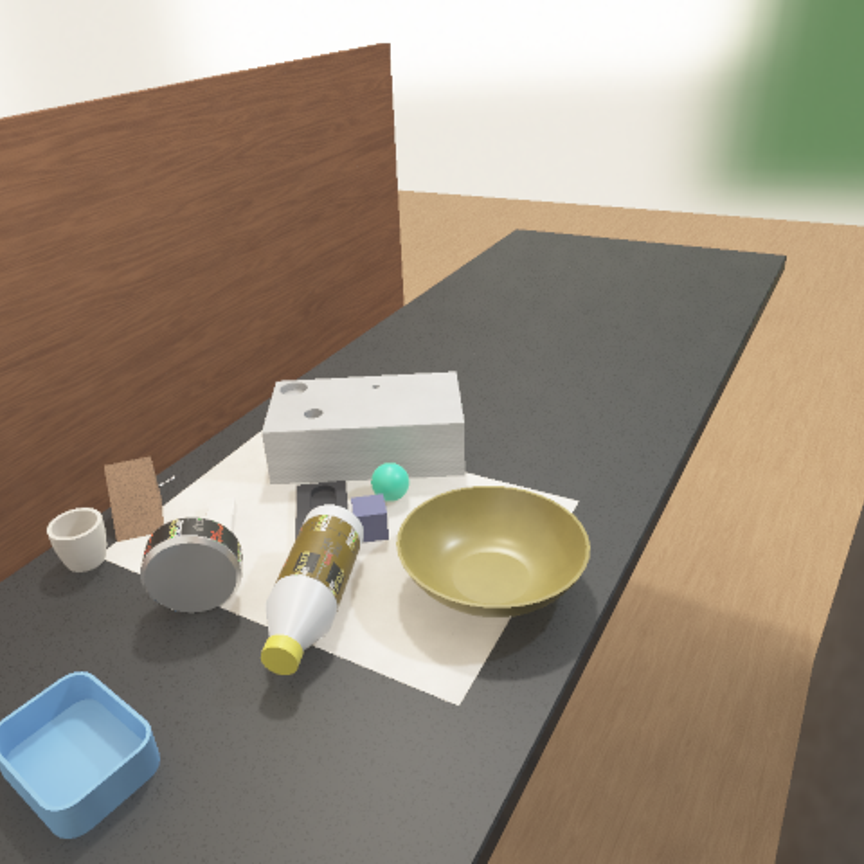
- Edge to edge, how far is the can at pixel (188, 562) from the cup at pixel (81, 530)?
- 8cm
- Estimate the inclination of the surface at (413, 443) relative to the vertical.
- 0 degrees
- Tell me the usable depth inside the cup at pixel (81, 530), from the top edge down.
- 4cm
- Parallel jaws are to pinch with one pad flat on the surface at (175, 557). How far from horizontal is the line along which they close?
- 0 degrees
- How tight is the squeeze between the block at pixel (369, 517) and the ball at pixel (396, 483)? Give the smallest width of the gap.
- 2cm
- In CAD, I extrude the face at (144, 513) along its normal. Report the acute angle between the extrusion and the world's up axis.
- 44 degrees
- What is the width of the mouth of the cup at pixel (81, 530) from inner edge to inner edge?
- 4cm
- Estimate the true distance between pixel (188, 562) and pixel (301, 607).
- 11cm
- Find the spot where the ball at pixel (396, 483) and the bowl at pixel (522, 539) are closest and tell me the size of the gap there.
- 6cm
